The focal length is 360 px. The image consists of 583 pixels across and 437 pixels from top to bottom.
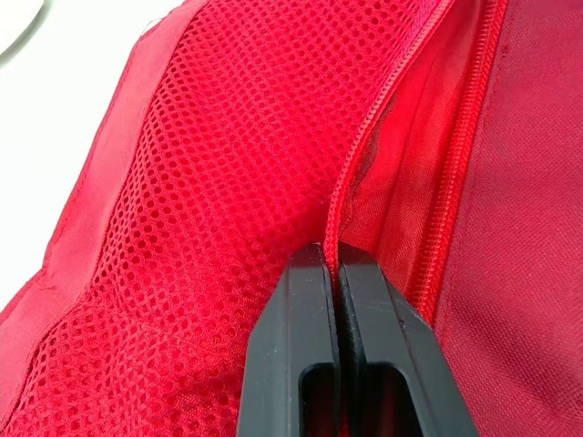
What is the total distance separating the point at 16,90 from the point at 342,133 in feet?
0.796

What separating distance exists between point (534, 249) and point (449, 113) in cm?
4.4

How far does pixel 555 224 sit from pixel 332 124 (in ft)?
0.218

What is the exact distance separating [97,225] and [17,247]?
64 millimetres

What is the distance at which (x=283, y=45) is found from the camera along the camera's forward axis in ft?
0.408

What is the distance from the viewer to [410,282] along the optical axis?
0.303 feet

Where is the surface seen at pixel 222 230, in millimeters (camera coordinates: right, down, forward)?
(-20, 3, 103)

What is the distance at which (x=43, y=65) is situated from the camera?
0.237 meters

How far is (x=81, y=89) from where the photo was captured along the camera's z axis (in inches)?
7.94

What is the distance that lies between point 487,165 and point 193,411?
0.101 meters

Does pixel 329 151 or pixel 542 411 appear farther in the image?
pixel 329 151

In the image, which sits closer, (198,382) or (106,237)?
(198,382)

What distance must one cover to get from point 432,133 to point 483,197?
0.91 inches

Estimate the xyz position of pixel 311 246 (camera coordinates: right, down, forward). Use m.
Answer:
(0.004, 0.006, 0.085)

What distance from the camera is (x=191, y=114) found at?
0.402ft

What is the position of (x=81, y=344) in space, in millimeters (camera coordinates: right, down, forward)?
(-60, 34, 101)

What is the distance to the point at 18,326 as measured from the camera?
12.0 cm

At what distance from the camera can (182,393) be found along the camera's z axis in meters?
0.086

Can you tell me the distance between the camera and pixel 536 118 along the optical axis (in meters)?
0.104

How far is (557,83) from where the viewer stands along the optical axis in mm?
107

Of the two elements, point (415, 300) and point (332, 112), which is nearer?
point (415, 300)
